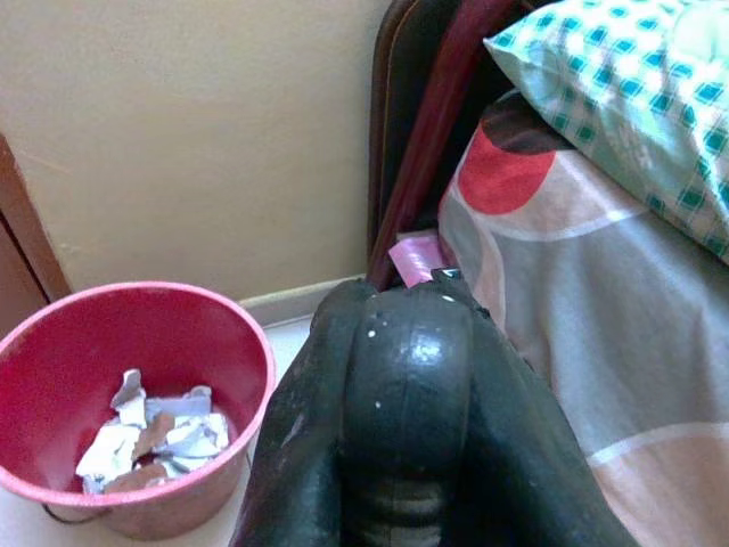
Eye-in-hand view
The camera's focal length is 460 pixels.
Input: how far between the spot at pixel (590, 203) and the spot at pixel (306, 209)
Measure in cm.
Output: about 43.0 centimeters
Input: Say which is more distant from the camera: the spot at pixel (590, 203) or the spot at pixel (306, 209).
Output: the spot at pixel (306, 209)
Input: The spot at pixel (73, 196) — depth? Measure in cm.
Output: about 56.8 centimeters
Input: Tell me which of the spot at pixel (404, 527) and the spot at pixel (317, 57) sits nearer to the lens.
Output: the spot at pixel (404, 527)
Input: Is the distance from the camera to the spot at pixel (558, 377) smaller than the distance from the camera to the spot at pixel (238, 182)?
Output: yes
Input: How much is the distance from the spot at pixel (404, 527) to the spot at pixel (73, 196)? Measure in cm.
Output: about 63.6 centimeters
Input: If you measured straight from the spot at pixel (558, 377) to the spot at pixel (317, 57) with a ruler, what would you get? Measure in cm.
Output: about 44.6 centimeters
